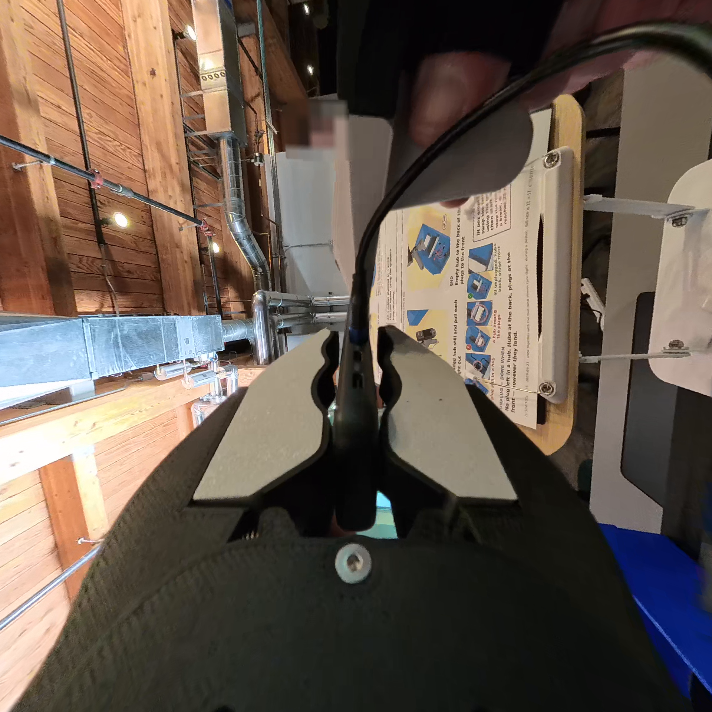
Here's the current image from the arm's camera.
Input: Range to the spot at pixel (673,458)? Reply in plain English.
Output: The spot at pixel (673,458) lies at roughly 0.342 m from the camera.
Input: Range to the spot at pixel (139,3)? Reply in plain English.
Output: The spot at pixel (139,3) lies at roughly 2.586 m from the camera.
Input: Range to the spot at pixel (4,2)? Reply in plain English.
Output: The spot at pixel (4,2) lies at roughly 1.575 m from the camera.
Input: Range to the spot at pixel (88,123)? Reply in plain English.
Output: The spot at pixel (88,123) lies at roughly 2.339 m from the camera.
